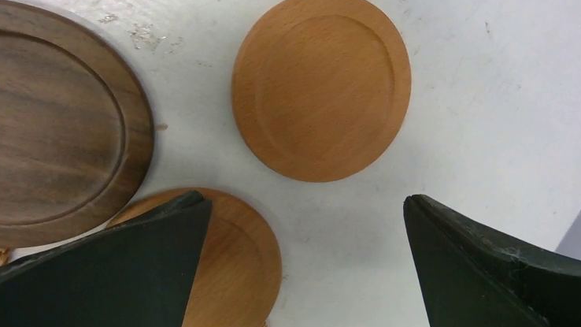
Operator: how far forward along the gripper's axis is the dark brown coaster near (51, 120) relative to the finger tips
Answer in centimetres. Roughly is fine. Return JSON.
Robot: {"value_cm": 1}
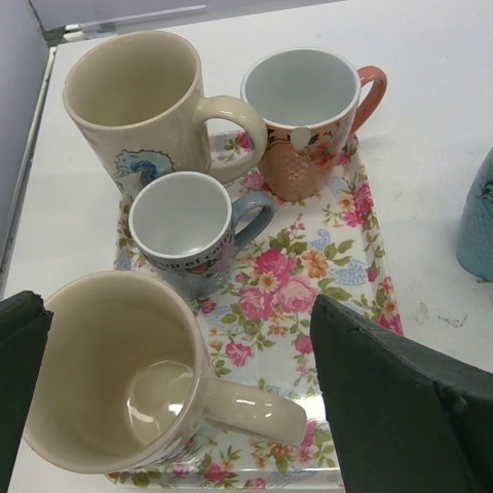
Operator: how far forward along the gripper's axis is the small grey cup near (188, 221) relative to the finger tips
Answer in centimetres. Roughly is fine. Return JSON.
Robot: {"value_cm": 14}
